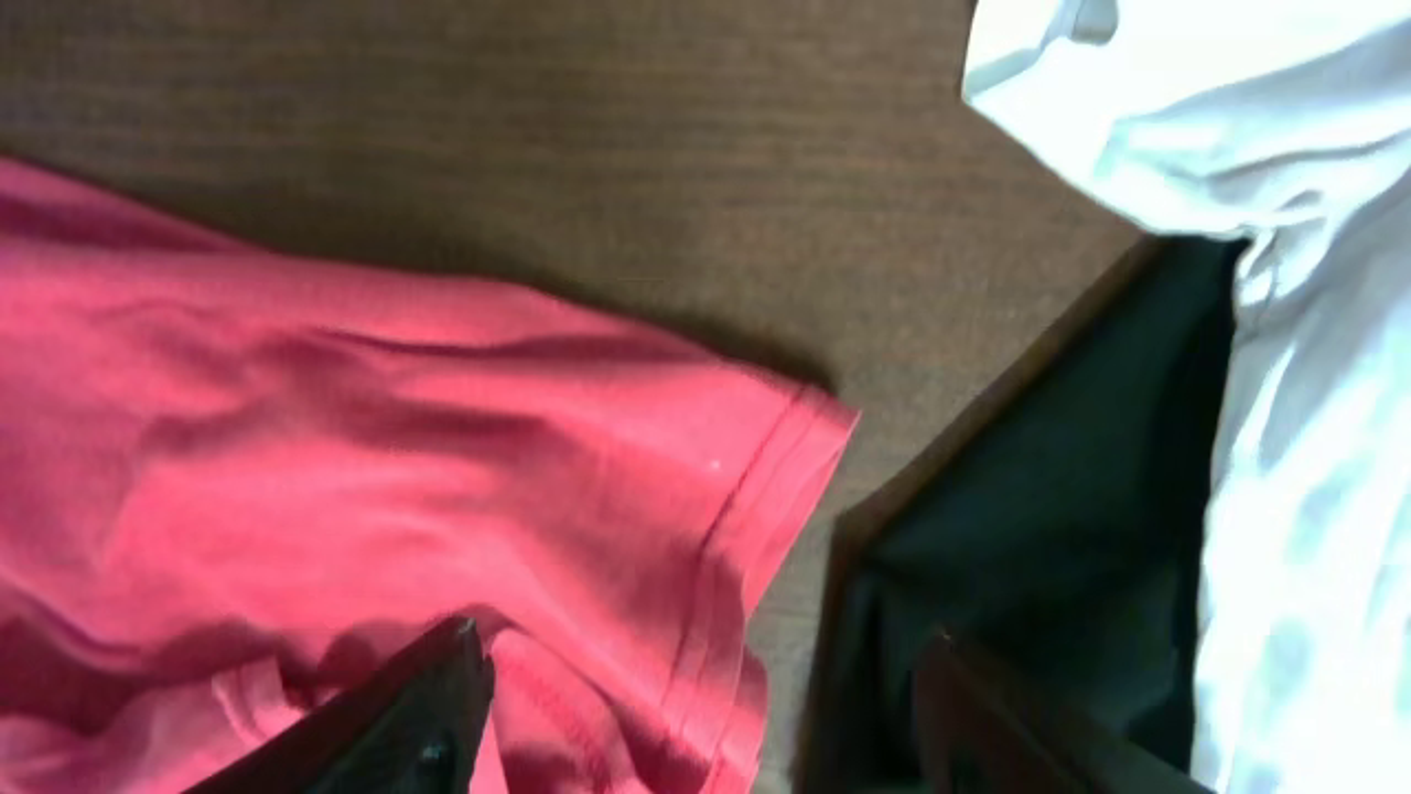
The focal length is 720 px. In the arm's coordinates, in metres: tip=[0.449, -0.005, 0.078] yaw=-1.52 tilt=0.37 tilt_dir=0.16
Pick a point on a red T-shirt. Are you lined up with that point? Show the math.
Red T-shirt: at (336, 451)
Going straight down, the gripper lands at: (715, 520)
Gap right in the picture: about -0.091 m
Gap up in the picture: about 0.017 m
Picture right, in the arm's axes = (cos(yaw), sin(yaw)) = (cos(-1.52), sin(-1.52)) = (0.051, -0.999)
Picture up, in the arm's axes = (-sin(yaw), cos(yaw)) = (0.999, 0.051)
Move = gap right * picture right + gap up * picture up = -0.091 * (0.051, -0.999) + 0.017 * (0.999, 0.051) = (0.012, 0.092) m
New position = tip + move = (0.449, -0.005) + (0.012, 0.092) = (0.461, 0.087) m
Distance to move = sqrt(0.012^2 + 0.092^2) = 0.093 m
Lined up (within 0.02 m)? 0.093 >= 0.02, so no
